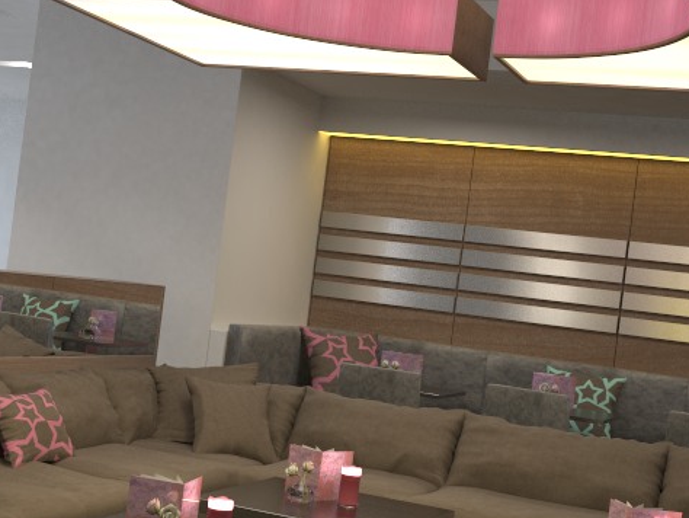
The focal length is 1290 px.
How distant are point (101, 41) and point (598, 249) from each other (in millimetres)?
2878

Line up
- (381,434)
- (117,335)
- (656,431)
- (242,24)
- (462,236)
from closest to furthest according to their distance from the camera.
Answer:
(242,24) → (381,434) → (117,335) → (656,431) → (462,236)

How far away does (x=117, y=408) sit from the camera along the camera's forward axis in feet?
16.5

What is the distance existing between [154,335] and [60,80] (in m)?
1.72

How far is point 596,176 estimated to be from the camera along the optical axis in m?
7.06

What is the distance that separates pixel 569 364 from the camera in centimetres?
689

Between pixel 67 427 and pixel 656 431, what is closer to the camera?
pixel 67 427

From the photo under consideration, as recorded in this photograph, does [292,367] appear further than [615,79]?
Yes

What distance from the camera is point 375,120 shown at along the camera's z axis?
24.0 feet

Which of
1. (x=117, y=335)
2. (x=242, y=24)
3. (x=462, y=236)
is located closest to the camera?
(x=242, y=24)

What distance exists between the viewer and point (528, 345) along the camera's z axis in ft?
23.4

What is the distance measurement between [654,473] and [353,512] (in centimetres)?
138

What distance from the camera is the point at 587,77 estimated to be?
173 inches

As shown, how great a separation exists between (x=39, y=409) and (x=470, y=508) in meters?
1.53

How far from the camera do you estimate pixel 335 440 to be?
5144 mm

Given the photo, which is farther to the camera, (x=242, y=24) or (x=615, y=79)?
(x=615, y=79)

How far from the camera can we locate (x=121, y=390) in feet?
16.6

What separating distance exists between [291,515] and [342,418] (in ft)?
4.55

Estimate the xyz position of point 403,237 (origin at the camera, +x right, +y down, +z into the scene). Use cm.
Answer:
(34, -12, 742)

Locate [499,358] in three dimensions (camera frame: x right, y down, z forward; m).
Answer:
(0.83, 0.54, 7.01)

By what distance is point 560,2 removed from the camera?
4059 millimetres

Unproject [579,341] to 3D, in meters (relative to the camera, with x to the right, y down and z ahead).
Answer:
(1.27, 0.45, 7.04)

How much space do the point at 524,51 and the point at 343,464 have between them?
4.76 feet
